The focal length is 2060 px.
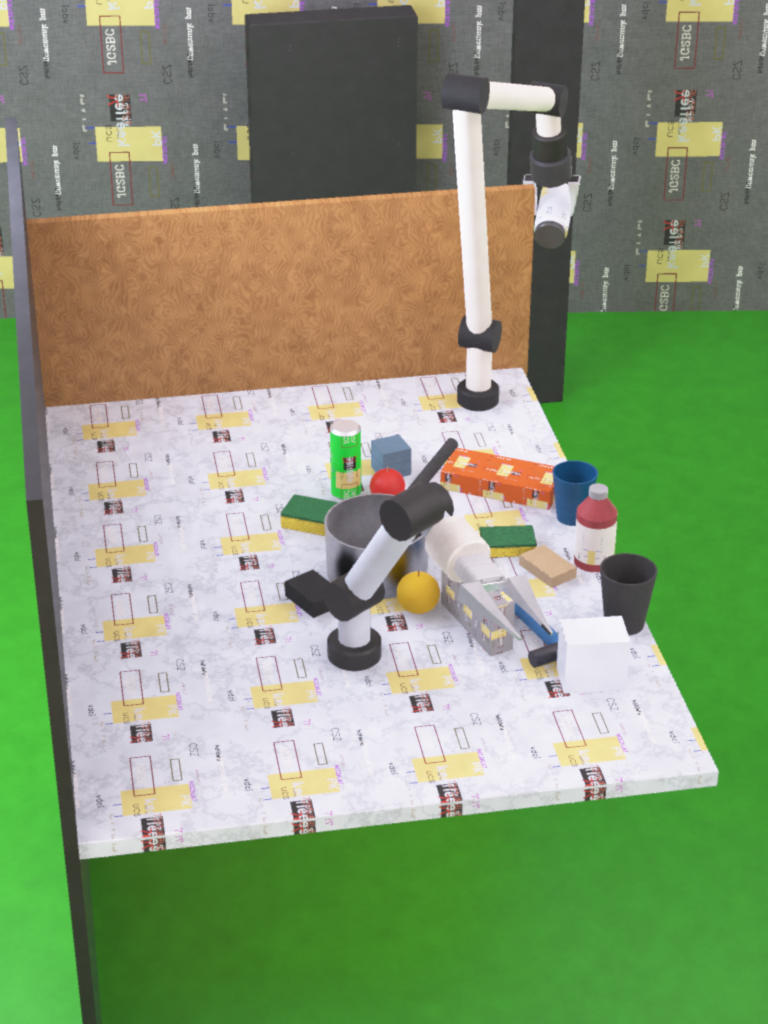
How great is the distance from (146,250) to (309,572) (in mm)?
744

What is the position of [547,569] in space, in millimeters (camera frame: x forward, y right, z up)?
(3322, 264, -93)

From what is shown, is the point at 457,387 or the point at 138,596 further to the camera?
the point at 457,387

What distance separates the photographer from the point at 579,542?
10.952ft

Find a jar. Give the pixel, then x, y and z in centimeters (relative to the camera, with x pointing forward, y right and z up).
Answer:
[552, 217], at (403.8, 33.1, 57.8)

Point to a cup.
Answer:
(571, 488)

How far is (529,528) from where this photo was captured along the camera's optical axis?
134.53 inches

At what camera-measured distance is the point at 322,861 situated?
4.091 metres

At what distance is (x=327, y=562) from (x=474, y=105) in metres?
0.784

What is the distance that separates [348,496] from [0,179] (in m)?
2.689

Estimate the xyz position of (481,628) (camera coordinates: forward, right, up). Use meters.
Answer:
(3.161, 0.150, -0.179)

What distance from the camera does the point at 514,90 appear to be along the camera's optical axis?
3.598 m

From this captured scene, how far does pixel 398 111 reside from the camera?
5584mm

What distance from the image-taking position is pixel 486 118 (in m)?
5.779

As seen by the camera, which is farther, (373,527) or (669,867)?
(669,867)

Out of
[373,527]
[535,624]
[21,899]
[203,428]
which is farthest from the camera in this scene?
[21,899]

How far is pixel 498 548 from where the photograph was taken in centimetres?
337.9

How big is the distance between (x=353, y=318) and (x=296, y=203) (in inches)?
10.11

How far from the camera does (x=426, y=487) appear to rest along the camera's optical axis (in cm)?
291.2
